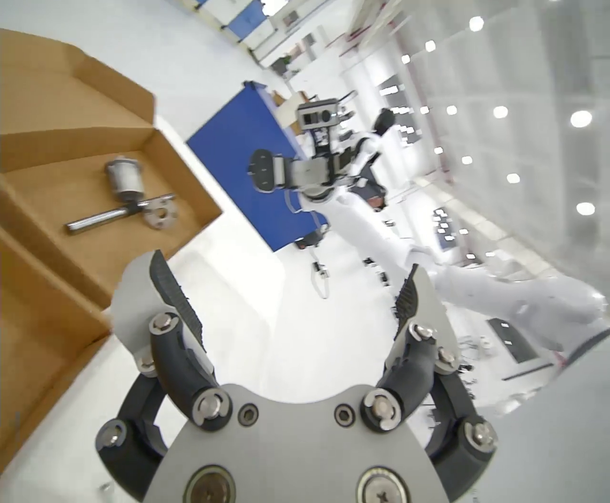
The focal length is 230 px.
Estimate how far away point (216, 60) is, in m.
3.283
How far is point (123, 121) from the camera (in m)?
0.376
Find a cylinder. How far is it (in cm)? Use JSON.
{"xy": [124, 172], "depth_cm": 35.5}
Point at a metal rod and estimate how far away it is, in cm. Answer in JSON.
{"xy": [111, 215], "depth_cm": 33.5}
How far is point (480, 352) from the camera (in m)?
5.742
